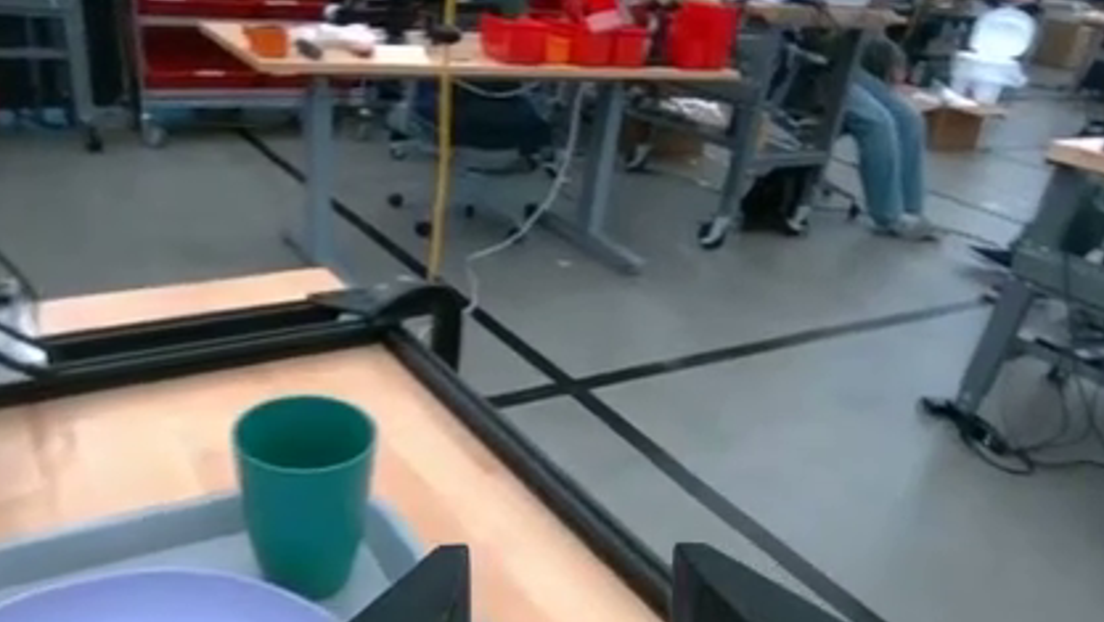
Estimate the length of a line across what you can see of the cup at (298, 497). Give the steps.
Physical size ≈ 6.7 cm
Edges: (242, 497), (366, 497)
Size in pixels = 366 - 242 = 124 px
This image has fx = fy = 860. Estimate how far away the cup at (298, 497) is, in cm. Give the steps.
Distance = focal length · physical size / size in pixels = 860 · 6.7 / 124 = 46.5 cm
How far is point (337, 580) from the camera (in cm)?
50.3
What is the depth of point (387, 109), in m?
4.898
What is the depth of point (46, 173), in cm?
364.6
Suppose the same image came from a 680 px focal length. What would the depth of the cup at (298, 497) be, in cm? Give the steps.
Distance = focal length · physical size / size in pixels = 680 · 6.7 / 124 = 36.7 cm
